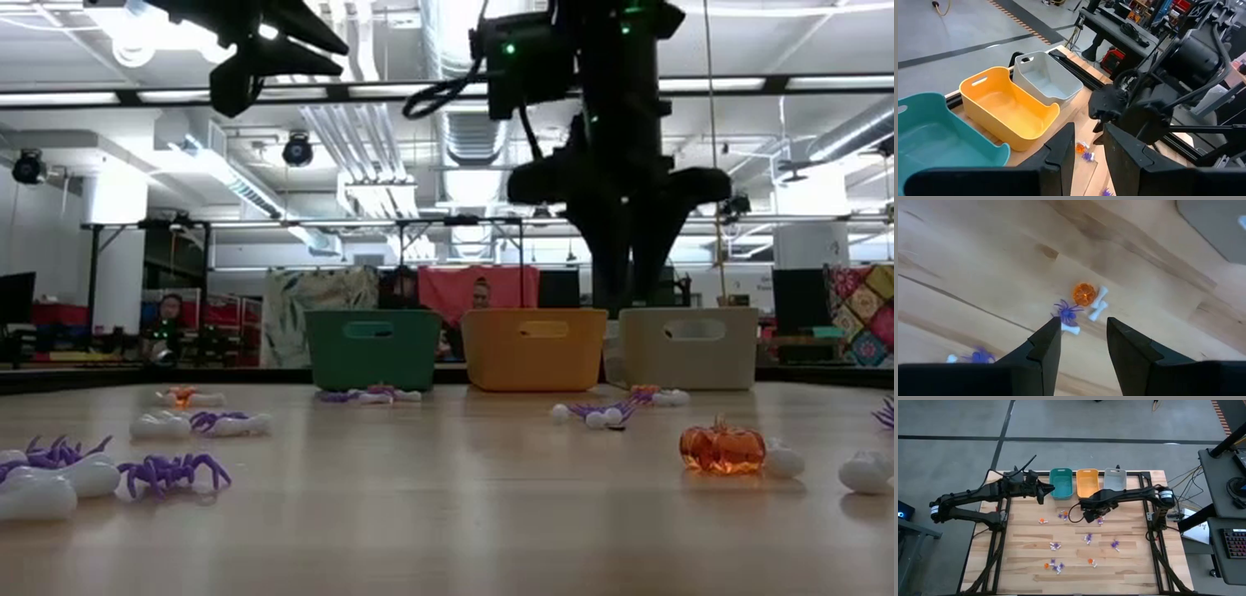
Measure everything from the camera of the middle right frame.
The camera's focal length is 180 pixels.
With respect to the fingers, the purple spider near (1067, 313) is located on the left.
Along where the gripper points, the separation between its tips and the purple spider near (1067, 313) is seven centimetres.
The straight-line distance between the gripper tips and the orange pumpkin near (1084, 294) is eight centimetres.
